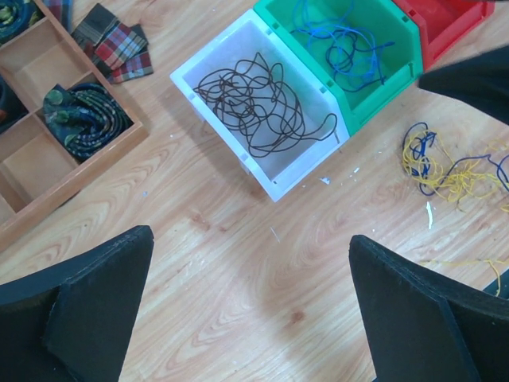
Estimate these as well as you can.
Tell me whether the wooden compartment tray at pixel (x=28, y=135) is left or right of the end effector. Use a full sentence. Aligning the TCP with the wooden compartment tray at pixel (x=28, y=135) requires a shift to the left.
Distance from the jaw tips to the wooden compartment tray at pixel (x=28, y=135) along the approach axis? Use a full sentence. Along where the gripper points, the separation between its tips and the wooden compartment tray at pixel (x=28, y=135) is 23.8 centimetres.
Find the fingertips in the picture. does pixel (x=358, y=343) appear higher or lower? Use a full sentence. In the picture, pixel (x=358, y=343) appears lower than the fingertips.
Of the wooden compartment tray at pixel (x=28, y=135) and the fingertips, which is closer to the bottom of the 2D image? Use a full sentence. The fingertips are closer to the bottom edge than the wooden compartment tray at pixel (x=28, y=135).
